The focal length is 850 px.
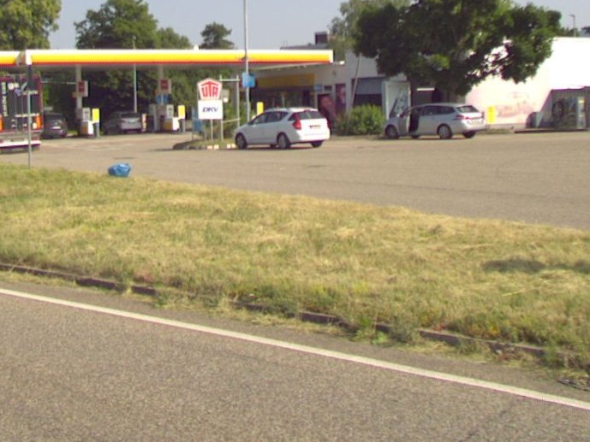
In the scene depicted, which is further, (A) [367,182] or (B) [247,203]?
(A) [367,182]

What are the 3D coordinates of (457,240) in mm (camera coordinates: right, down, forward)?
(1516, 164, 8453)

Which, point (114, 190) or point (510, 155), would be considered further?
point (510, 155)

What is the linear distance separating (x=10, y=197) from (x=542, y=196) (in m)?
8.61

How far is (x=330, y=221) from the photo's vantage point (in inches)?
396

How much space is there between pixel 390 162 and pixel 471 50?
22.2m

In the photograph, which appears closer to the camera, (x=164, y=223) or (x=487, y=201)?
(x=164, y=223)

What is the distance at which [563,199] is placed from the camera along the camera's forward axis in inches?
557

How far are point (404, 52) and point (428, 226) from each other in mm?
31577

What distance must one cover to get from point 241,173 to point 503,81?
2826cm

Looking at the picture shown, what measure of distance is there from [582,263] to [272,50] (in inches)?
2096

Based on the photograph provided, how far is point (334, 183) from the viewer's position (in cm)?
1771

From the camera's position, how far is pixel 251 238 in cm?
893

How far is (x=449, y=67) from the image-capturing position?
1587 inches

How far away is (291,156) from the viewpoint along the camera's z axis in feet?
90.2

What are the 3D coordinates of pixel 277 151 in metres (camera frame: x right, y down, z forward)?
(-0.66, -2.41, 30.47)

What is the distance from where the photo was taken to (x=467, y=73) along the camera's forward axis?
4062cm

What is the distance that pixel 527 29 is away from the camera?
39.1 m

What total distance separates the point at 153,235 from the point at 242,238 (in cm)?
96

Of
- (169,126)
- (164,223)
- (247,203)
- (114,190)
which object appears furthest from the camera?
(169,126)

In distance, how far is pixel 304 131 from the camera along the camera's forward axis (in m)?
31.1

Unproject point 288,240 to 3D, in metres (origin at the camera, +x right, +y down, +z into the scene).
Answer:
(-0.08, 0.19, 8.80)

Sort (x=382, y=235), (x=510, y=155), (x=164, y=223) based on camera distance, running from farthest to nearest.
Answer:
(x=510, y=155), (x=164, y=223), (x=382, y=235)
